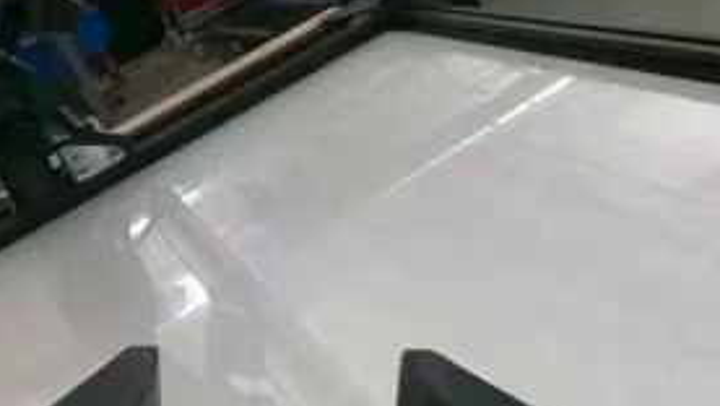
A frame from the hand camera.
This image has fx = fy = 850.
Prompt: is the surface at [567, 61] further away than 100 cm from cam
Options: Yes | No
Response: No

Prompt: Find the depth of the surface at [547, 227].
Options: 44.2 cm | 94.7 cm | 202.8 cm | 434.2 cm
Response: 44.2 cm

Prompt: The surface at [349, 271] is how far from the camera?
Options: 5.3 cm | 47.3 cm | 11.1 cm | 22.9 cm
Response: 47.3 cm

